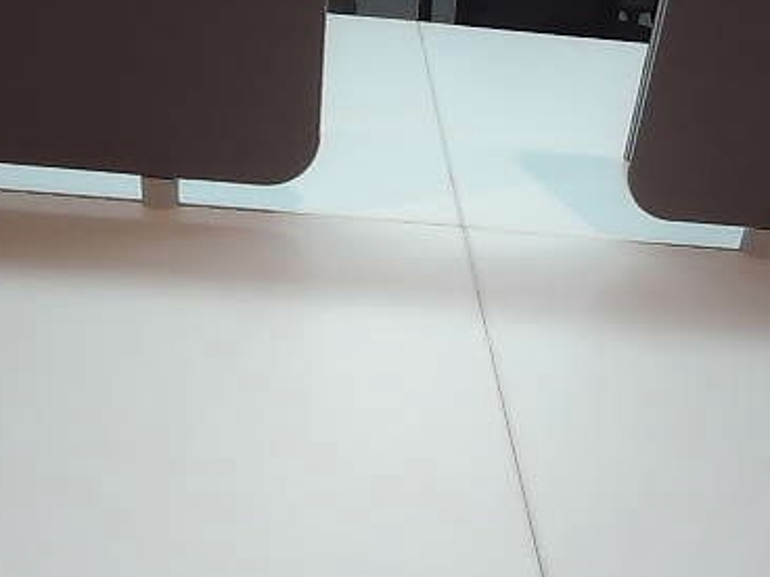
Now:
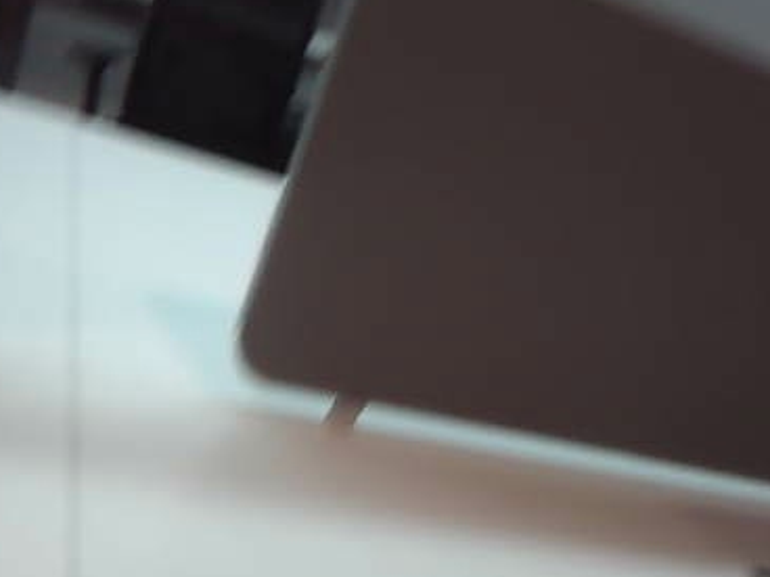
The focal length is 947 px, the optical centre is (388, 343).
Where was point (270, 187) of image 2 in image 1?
[623, 50]
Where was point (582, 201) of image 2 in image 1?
out of view
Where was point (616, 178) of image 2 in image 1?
out of view
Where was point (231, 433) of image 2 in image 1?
[634, 268]
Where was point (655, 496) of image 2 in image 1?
out of view
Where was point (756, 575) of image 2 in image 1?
out of view
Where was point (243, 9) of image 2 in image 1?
out of view
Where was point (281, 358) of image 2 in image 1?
[679, 181]
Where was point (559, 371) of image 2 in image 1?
out of view
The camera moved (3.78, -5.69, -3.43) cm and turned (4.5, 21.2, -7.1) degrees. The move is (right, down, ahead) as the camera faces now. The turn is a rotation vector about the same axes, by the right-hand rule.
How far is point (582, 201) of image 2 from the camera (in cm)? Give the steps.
Same point in image 1: out of view, so can't triangulate
Depth: about 69.7 cm
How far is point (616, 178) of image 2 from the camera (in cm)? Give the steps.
Same point in image 1: out of view, so can't triangulate
Depth: about 69.7 cm
